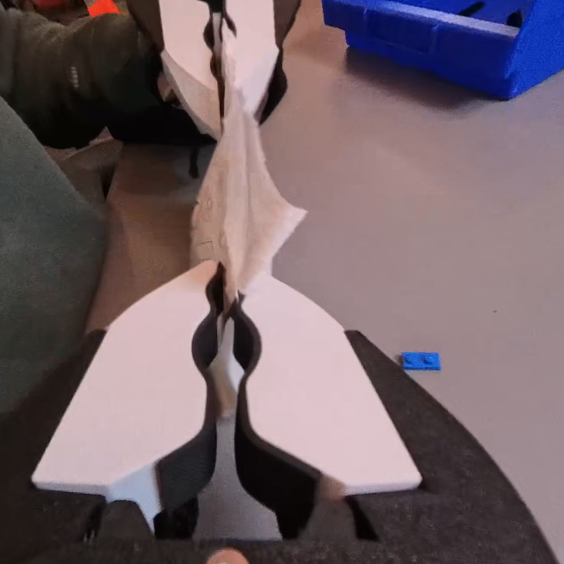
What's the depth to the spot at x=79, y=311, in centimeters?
The camera is 23.2 cm from the spot at x=79, y=311.
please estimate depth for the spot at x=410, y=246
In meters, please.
0.251 m or so.
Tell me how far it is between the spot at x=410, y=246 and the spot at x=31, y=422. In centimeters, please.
Roughly 22.3 cm.
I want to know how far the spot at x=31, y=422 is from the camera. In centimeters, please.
Its depth is about 6.7 cm.
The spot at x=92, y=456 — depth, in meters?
Estimated at 0.063 m.
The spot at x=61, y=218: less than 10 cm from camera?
No.
